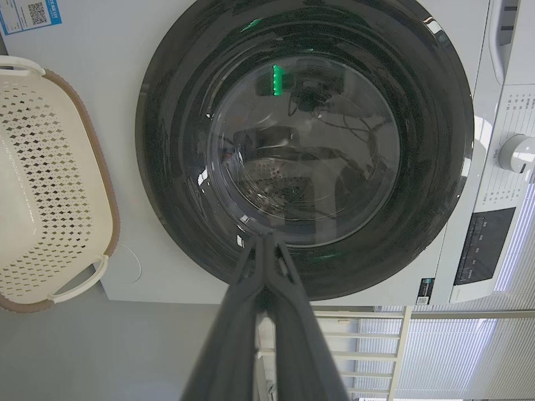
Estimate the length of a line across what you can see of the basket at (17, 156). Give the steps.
Actual size ≈ 29.1 cm
Opposite edges: (17, 57), (17, 311)
Apparent size = 311 - 57 = 254 px
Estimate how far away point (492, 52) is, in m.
0.33
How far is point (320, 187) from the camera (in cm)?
42.4
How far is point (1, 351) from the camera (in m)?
0.38
